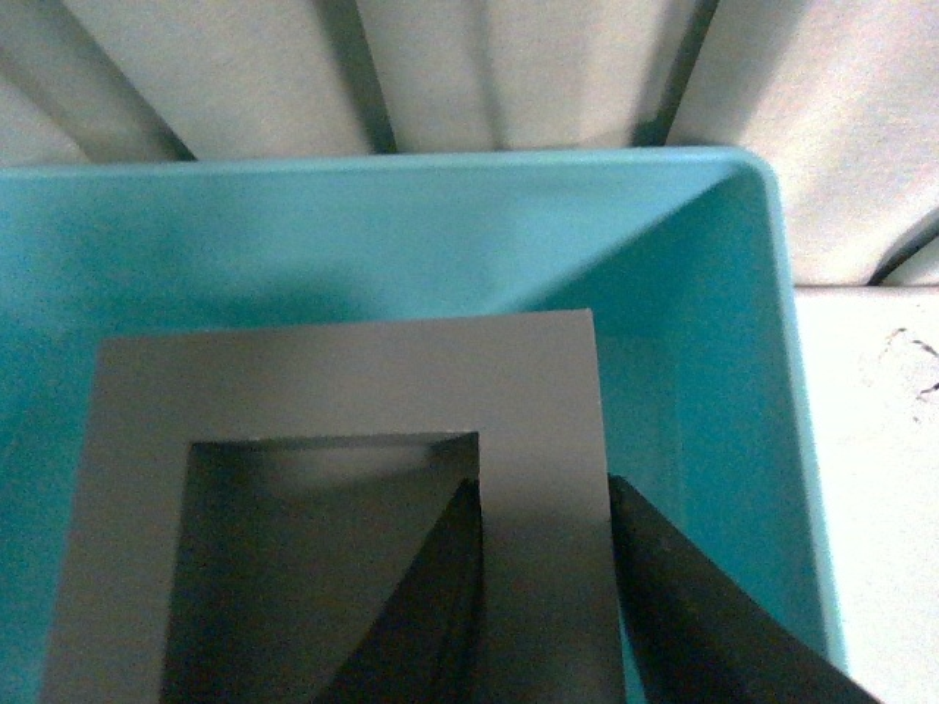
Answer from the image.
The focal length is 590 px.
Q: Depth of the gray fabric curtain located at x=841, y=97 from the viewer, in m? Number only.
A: 0.156
